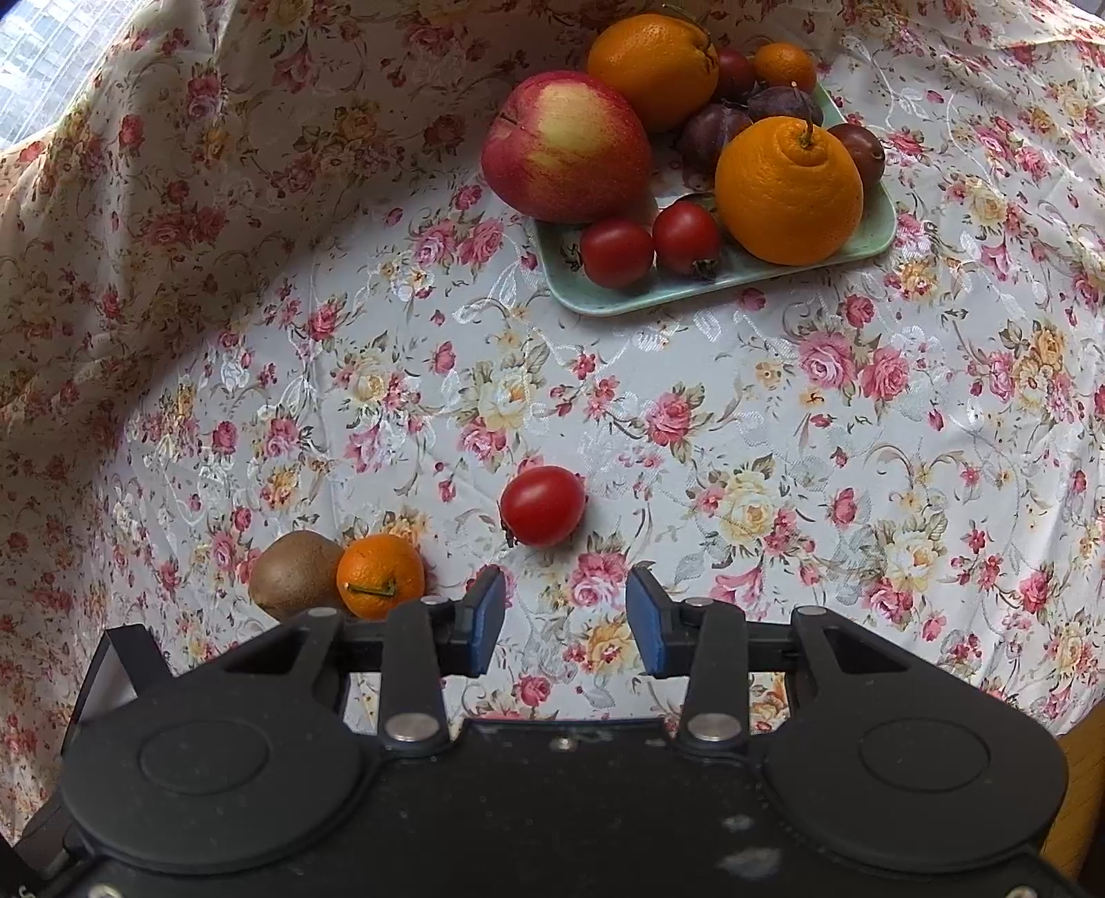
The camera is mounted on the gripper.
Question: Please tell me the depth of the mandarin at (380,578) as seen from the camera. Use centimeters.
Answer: Maybe 21.6 centimeters.

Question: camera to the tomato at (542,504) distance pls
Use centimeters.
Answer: Close to 21.2 centimeters.

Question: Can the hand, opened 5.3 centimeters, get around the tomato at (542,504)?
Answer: Yes

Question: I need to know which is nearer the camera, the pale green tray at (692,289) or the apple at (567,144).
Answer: The apple is closest.

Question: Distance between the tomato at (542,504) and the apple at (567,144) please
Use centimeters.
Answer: My estimate is 14.8 centimeters.

